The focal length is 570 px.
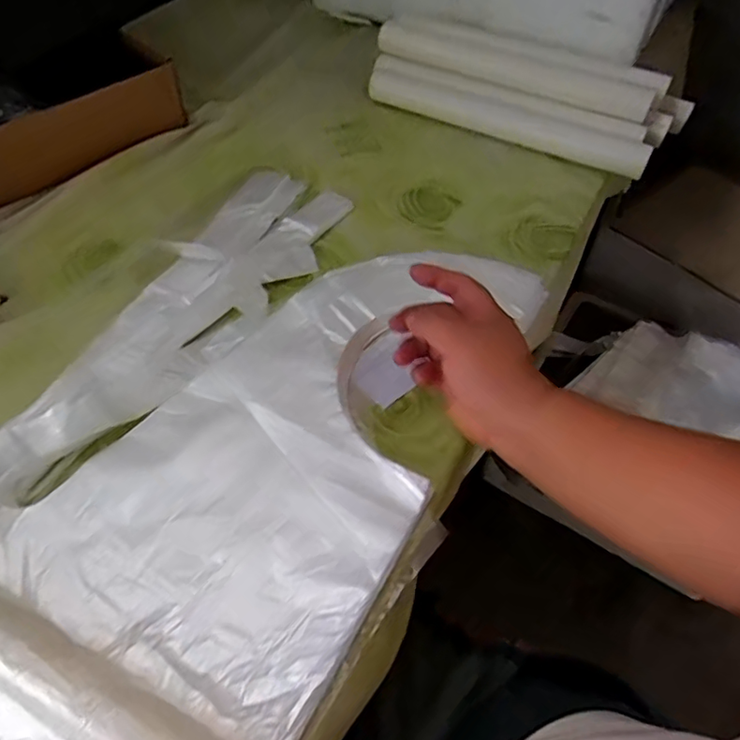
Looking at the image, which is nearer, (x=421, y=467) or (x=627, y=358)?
(x=421, y=467)

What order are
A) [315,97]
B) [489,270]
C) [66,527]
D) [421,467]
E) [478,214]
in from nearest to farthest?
[66,527] < [421,467] < [489,270] < [478,214] < [315,97]

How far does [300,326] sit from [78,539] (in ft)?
0.773

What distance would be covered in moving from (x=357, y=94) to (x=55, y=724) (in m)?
0.739

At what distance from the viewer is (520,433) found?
39.1 cm

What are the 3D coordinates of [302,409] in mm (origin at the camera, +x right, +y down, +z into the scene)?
(-54, 31, 452)

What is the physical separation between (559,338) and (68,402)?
81.9 centimetres

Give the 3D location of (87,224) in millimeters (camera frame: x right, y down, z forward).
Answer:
(-297, -153, 603)

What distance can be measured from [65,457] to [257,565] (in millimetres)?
176

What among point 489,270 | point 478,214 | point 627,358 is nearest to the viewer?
point 489,270

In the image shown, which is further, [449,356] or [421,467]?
[421,467]

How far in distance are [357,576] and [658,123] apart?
2.130 ft

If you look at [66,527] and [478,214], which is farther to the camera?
[478,214]

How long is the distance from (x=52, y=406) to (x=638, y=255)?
994 mm

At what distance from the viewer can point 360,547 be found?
1.267 ft

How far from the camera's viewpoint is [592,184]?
65.8cm

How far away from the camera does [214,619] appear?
0.356 m

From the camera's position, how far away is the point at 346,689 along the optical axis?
0.408 meters

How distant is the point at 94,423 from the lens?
1.429ft

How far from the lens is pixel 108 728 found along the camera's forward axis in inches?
11.46

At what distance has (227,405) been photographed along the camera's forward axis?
0.452m

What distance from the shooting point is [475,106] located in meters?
0.732

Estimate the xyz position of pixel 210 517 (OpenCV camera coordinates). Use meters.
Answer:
(-0.110, 0.102, 0.396)
